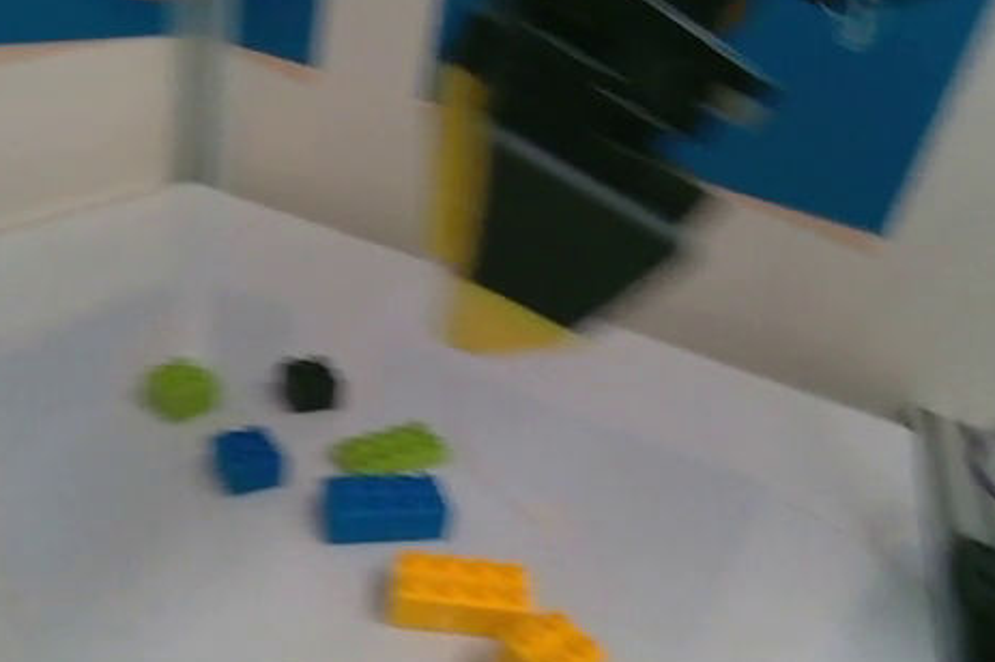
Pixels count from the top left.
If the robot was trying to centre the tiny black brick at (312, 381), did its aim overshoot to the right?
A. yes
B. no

A

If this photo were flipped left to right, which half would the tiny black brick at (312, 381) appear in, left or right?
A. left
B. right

B

